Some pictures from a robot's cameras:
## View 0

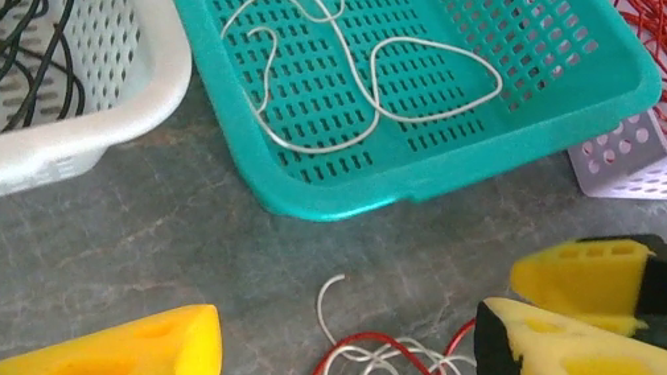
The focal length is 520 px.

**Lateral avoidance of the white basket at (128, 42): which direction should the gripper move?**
Right.

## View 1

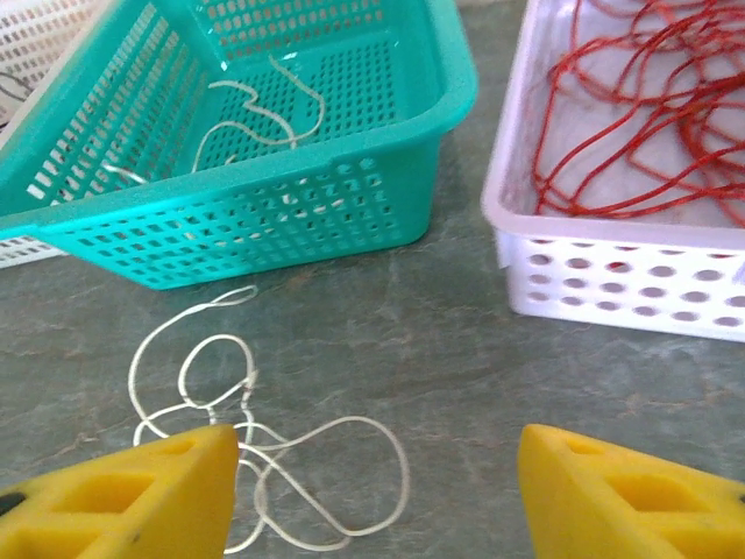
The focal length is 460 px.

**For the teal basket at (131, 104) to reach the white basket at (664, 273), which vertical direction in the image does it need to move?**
Down.

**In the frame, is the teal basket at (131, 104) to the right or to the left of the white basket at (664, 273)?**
Left.

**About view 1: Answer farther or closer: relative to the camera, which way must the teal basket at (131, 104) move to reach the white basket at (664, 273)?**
Closer.

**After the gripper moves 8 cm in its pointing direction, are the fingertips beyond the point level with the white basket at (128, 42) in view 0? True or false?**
False.

